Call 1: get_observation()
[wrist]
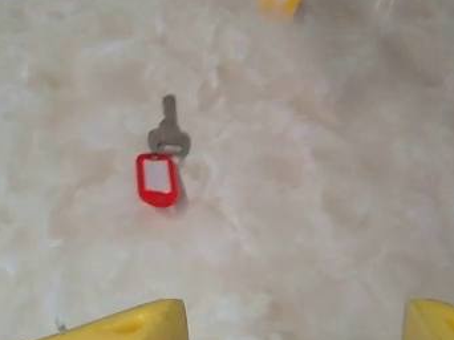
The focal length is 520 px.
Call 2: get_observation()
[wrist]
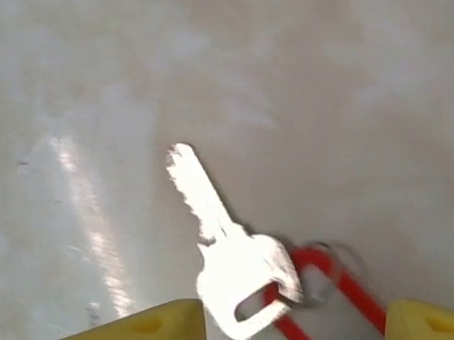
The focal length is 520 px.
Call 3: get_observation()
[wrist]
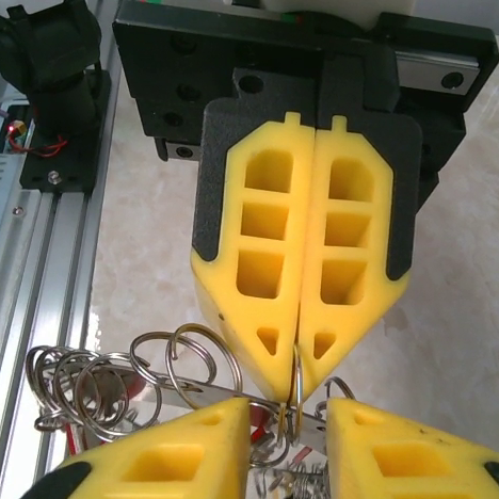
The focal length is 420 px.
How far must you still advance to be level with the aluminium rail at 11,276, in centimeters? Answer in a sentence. The forward offset of the aluminium rail at 11,276 from the gripper's fingertips along the tool axis is 26.4 centimetres.
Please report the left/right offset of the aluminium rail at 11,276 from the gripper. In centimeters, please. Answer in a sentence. Taken left-right from the claw, the aluminium rail at 11,276 is located 24.8 centimetres to the left.
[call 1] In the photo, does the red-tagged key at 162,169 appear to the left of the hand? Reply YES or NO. YES
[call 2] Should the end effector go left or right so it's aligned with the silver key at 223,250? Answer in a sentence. The silver key at 223,250 is positioned to the gripper's left.
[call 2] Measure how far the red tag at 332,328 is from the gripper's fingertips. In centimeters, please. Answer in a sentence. Measured at the fingertips, my distance to the red tag at 332,328 is 3.9 centimetres.
